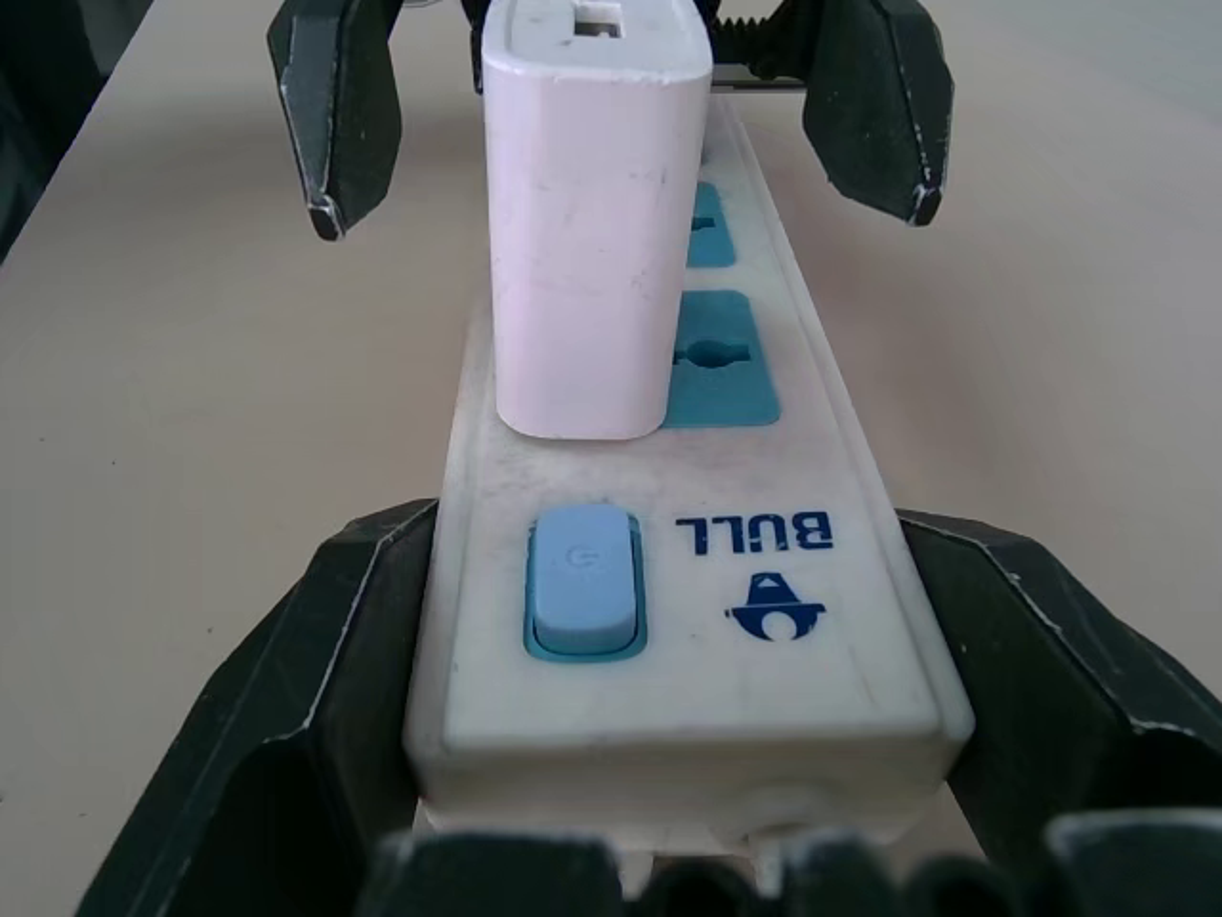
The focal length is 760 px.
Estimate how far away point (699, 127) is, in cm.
7.9
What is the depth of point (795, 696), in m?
0.073
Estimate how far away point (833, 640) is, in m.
0.077
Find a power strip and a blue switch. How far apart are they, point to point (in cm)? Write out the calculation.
Power strip: at (787, 698), depth: about 7.3 cm
Blue switch: at (583, 577), depth: about 8.0 cm
Difference across the image: about 2.3 cm
Depth difference = 8.0 - 7.3 = 0.7 cm
Straight-line distance = sqrt(difference across the image^2 + depth difference^2) = sqrt(2.3^2 + 0.7^2) = 2.4 cm
